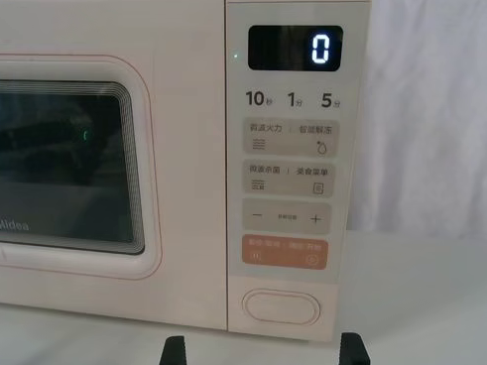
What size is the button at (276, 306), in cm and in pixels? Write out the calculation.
Physical span ≈ 5.8 cm
Opposite edges: (242, 303), (321, 310)
Apparent span = √((321 - 242)² + (310 - 303)²) = 79 px
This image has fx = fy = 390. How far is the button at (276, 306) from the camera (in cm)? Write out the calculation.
Distance from the camera = focal length × physical span / apparent span = 390 × 5.8 / 79 = 28.6 cm
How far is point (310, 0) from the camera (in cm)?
20.9
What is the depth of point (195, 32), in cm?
22.5
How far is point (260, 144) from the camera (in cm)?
24.5
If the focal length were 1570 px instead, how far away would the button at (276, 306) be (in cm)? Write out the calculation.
Distance from the camera = focal length × physical span / apparent span = 1570 × 5.8 / 79 = 115.3 cm
